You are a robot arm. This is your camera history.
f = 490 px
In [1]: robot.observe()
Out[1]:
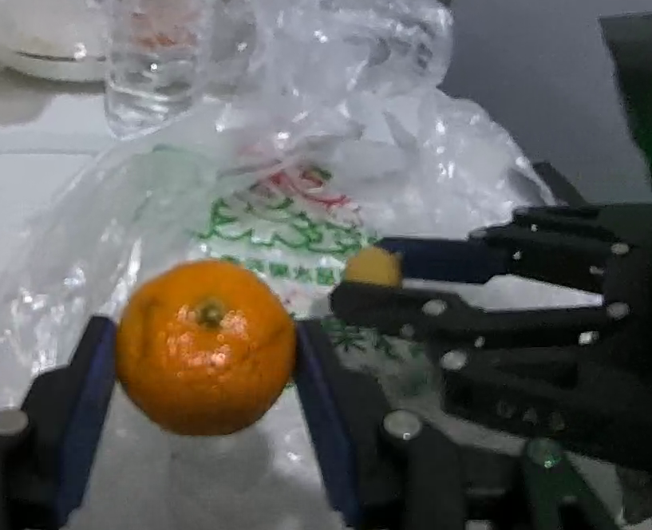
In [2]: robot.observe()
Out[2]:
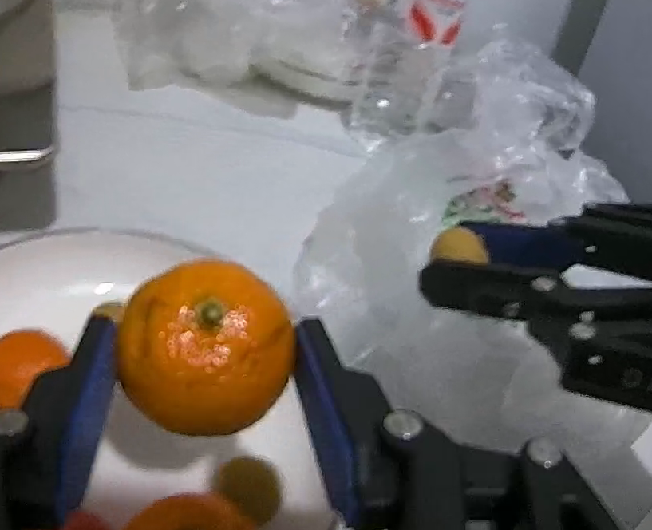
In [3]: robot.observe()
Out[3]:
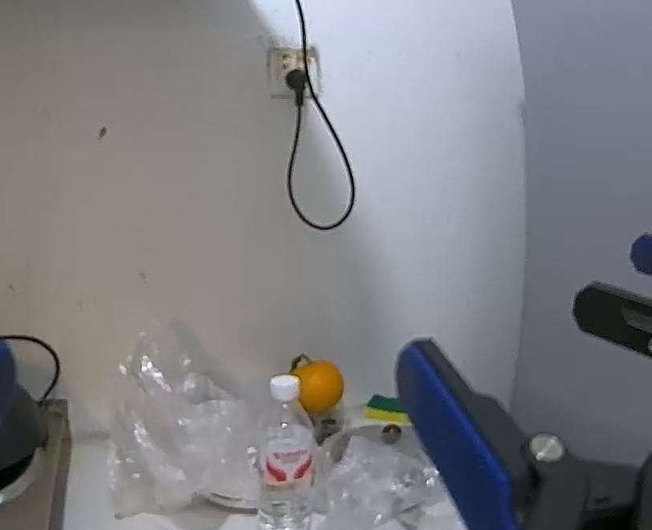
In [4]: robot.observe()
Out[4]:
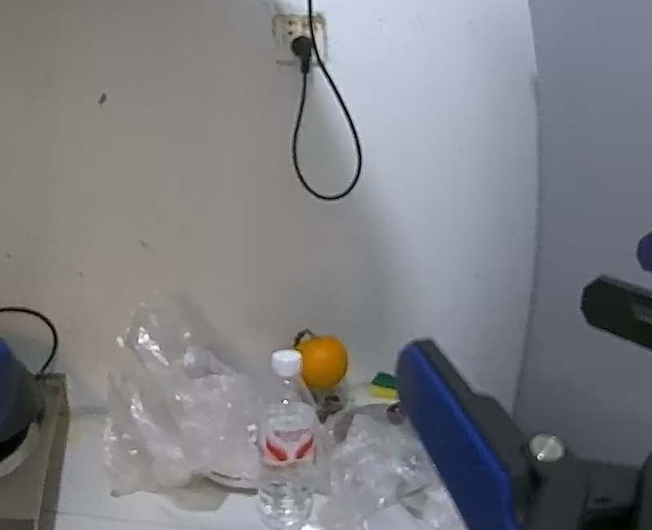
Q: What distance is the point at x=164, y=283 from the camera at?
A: ~77.0 centimetres
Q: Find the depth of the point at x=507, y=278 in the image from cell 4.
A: ~103.6 centimetres
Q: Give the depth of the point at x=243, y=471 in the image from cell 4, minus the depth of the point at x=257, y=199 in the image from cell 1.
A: 33.0 centimetres
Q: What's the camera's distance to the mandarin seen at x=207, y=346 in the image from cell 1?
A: ~10.2 centimetres
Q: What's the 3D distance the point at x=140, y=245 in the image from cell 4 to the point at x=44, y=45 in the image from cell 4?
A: ~36.8 centimetres
